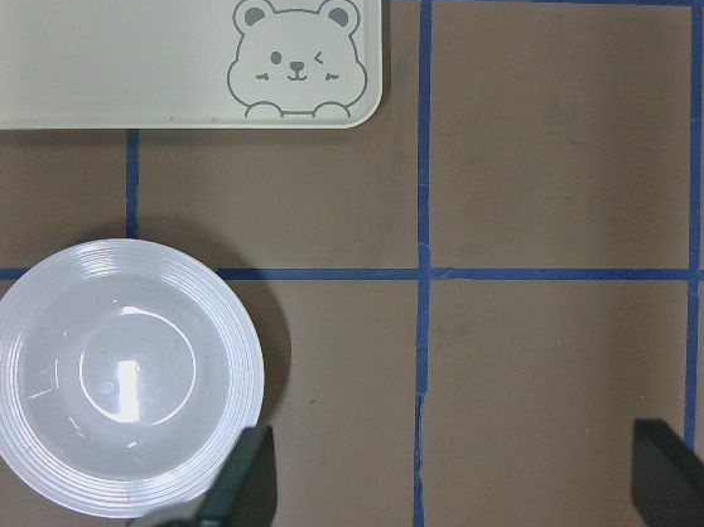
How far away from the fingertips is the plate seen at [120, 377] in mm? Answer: 417 mm.
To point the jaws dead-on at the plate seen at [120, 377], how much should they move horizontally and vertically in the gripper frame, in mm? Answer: Left: 250 mm; down: 105 mm.
